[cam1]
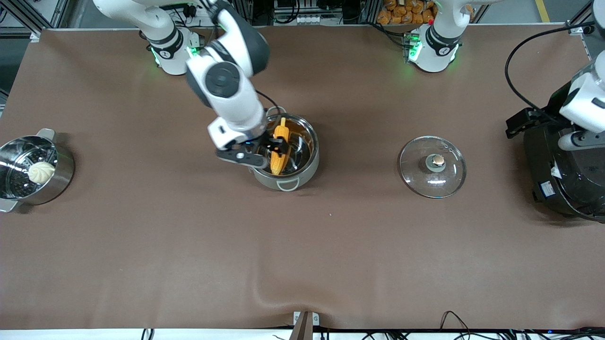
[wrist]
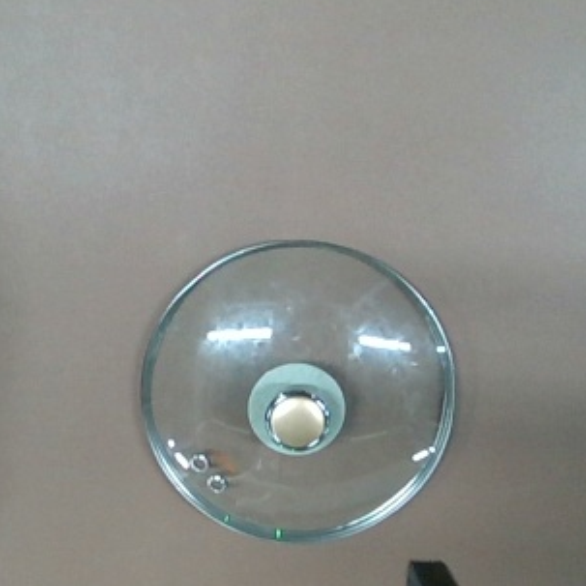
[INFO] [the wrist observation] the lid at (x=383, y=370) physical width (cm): 24
